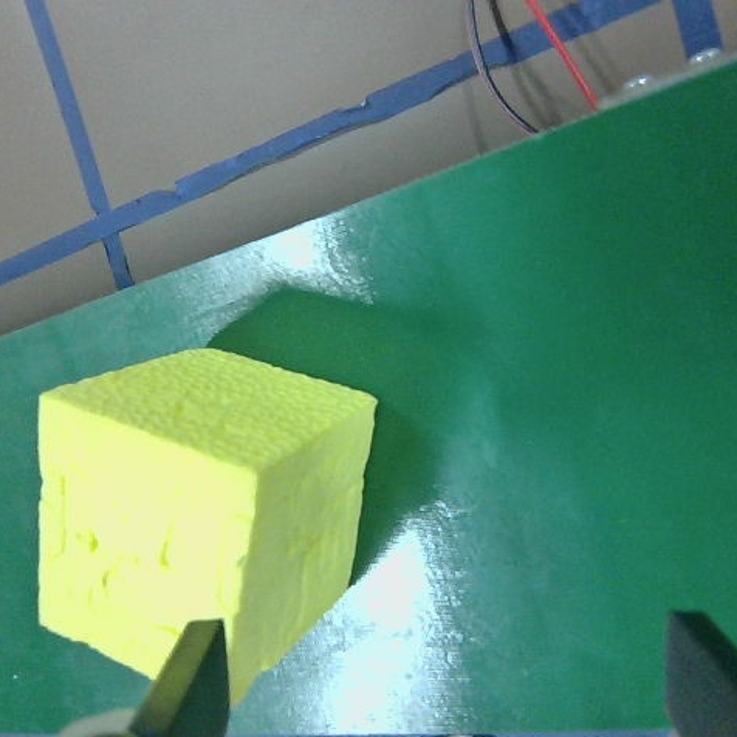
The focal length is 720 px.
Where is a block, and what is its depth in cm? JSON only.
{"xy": [205, 468], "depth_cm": 15.0}
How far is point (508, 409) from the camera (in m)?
0.182
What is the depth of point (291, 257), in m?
0.199
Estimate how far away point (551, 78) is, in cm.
22.8
